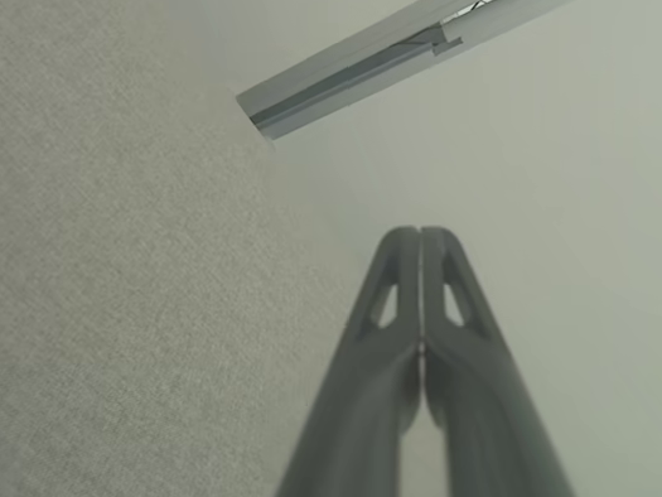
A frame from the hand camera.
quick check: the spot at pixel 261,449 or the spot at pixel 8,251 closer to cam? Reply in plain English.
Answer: Pretty sure it's the spot at pixel 8,251.
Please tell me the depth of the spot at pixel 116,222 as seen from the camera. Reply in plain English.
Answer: Looks like 25.0cm.
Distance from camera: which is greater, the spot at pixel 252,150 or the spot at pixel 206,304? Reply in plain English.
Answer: It would be the spot at pixel 252,150.
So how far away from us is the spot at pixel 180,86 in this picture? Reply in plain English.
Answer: Somewhere near 32.9cm.
